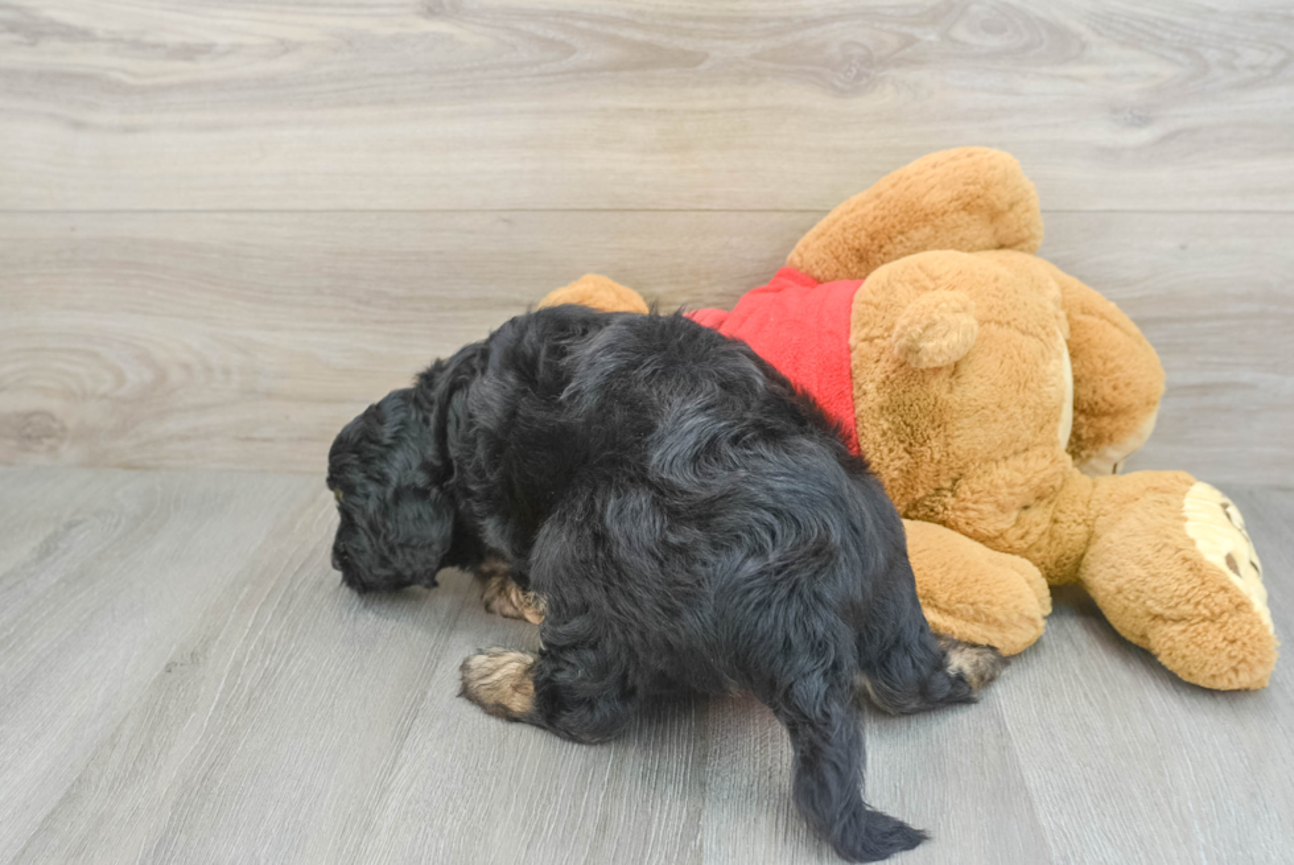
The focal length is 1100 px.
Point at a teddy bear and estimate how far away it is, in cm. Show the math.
Position in the image: (1000, 417)
Opposite edges: (815, 227), (1259, 687)
Span in the image = √((1259 − 815)² + (687 − 227)²) = 639 px
Physical span ≈ 34.0 cm
Distance from the camera = focal length × physical span ÷ span in the image = 1100 × 34.0 ÷ 639 = 58.5 cm
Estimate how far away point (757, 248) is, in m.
0.698
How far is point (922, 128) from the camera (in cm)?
65.7
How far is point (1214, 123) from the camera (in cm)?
64.5
